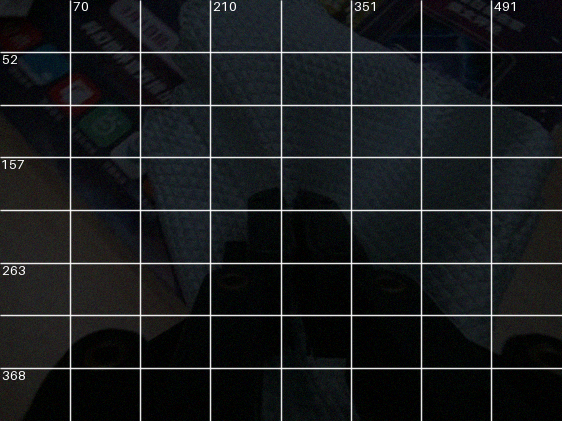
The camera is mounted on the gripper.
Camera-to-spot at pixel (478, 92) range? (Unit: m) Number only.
0.147
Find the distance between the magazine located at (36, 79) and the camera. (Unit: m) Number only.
0.123
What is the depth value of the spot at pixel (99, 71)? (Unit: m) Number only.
0.126
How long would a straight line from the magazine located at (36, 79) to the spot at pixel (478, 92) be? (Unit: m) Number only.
0.158
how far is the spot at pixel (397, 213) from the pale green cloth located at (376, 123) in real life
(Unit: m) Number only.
0.028
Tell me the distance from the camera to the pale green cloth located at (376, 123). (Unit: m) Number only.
0.113
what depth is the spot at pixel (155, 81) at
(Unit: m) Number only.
0.125
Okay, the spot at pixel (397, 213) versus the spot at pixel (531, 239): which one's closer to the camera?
spot at pixel (397, 213)
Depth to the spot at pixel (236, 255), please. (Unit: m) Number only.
0.088
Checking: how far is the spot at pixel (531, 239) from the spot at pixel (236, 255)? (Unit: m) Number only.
0.106
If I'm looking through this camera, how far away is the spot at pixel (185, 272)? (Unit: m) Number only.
0.095
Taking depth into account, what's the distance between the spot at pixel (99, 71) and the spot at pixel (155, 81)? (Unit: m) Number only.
0.020
